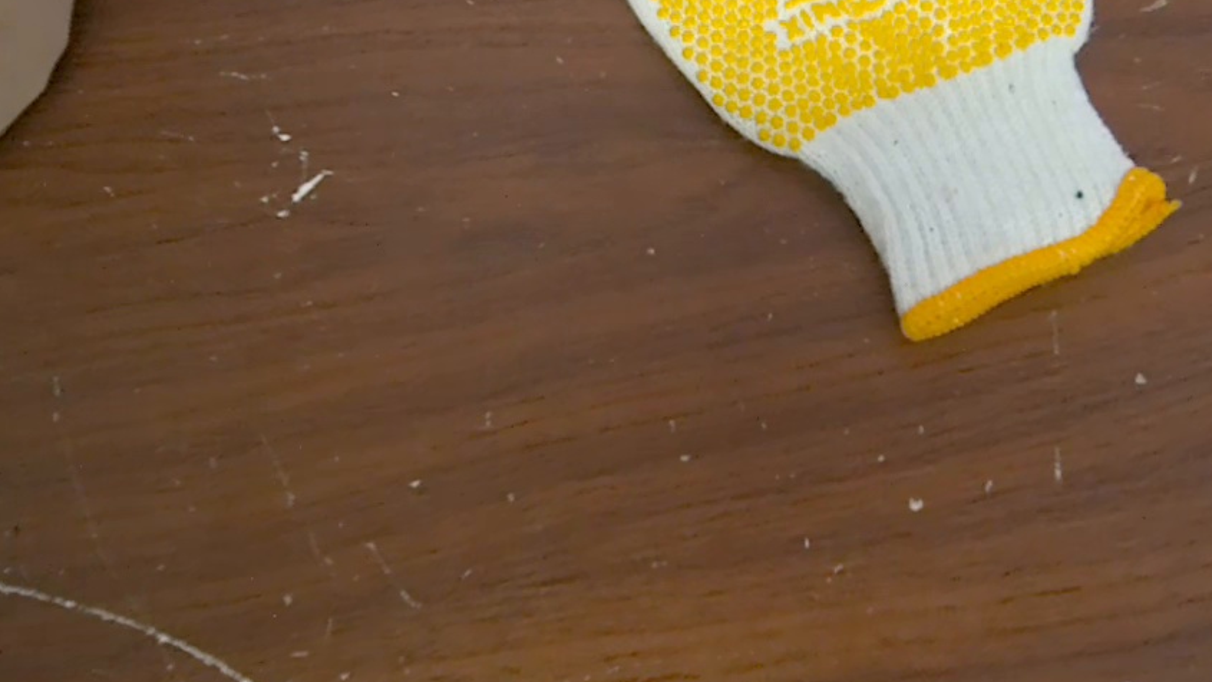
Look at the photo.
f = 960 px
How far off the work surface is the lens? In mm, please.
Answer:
224
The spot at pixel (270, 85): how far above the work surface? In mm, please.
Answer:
0
